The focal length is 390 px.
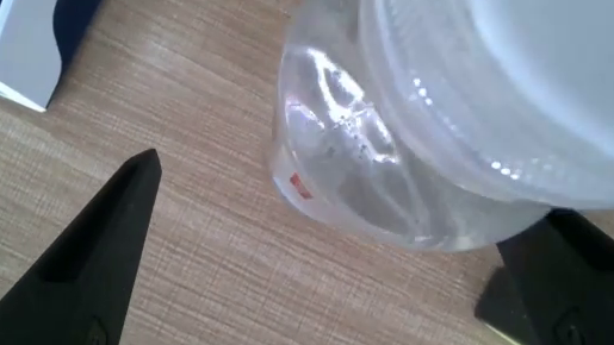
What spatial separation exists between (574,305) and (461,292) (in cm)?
15.3

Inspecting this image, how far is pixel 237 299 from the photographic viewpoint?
0.21 m

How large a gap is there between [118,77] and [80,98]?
2.4 centimetres

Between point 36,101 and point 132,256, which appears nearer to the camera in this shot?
point 132,256

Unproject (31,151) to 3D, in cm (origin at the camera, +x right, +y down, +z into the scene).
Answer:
(-15.5, -1.2, 20.7)

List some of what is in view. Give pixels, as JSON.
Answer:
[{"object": "bottle", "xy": [425, 123]}]

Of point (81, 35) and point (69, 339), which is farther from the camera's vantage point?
point (81, 35)

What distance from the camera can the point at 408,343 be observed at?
220 mm

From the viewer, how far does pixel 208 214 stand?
0.21 meters

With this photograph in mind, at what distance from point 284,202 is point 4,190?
15.6 centimetres

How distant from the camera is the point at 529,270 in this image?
0.10 meters

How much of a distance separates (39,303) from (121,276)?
0.074 ft

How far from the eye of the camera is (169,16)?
22.5 centimetres

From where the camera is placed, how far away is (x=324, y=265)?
21.8 cm

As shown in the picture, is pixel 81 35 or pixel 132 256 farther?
pixel 81 35

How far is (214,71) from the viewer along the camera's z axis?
22.4 cm

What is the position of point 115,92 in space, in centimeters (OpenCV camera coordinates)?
(-10.9, -4.6, 21.5)

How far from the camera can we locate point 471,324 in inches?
8.89
